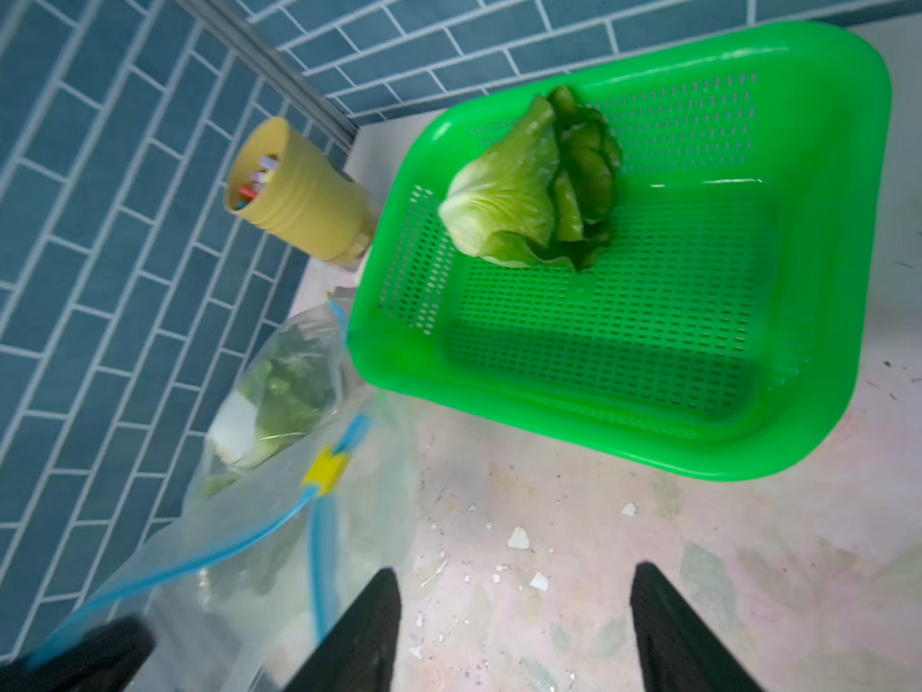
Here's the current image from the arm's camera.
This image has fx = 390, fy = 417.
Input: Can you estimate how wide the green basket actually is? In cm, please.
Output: 26.3
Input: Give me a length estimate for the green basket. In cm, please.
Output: 37.2
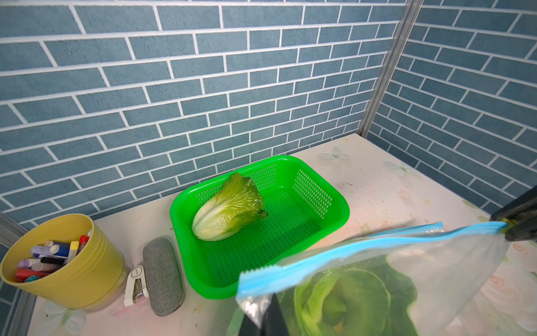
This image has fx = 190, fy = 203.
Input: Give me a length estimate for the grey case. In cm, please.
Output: 15.7
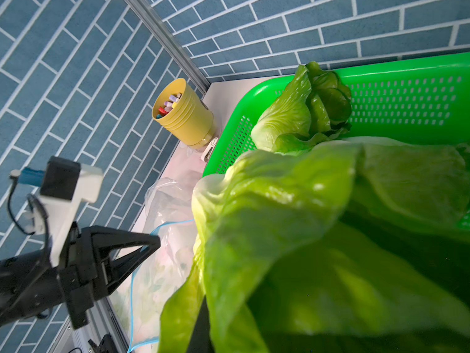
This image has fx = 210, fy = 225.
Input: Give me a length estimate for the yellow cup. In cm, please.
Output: 17.3
